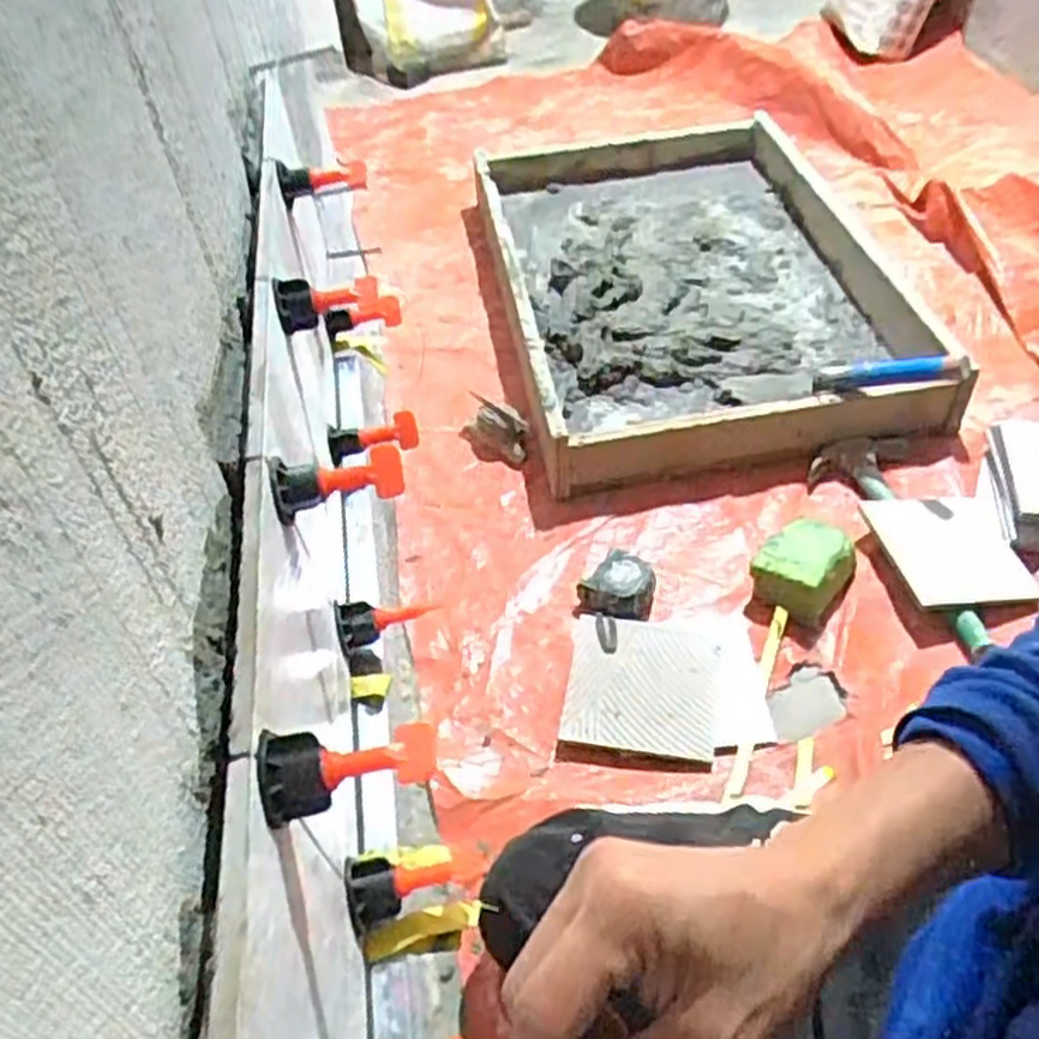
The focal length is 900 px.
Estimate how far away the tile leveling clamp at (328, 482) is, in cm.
42.1
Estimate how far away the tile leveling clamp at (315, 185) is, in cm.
63.1
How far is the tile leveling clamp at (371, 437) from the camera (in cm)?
60.8
